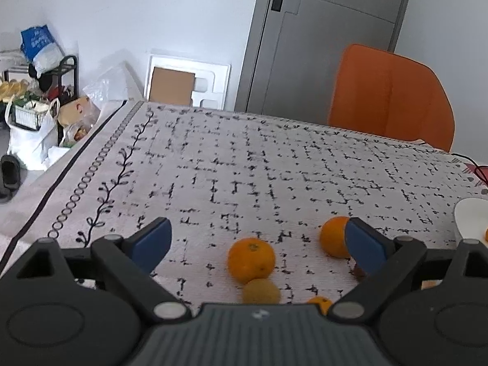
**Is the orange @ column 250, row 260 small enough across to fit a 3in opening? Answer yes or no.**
Yes.

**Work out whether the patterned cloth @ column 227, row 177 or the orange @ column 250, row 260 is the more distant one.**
The more distant is the patterned cloth.

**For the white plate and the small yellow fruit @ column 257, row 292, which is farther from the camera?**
The white plate is further.

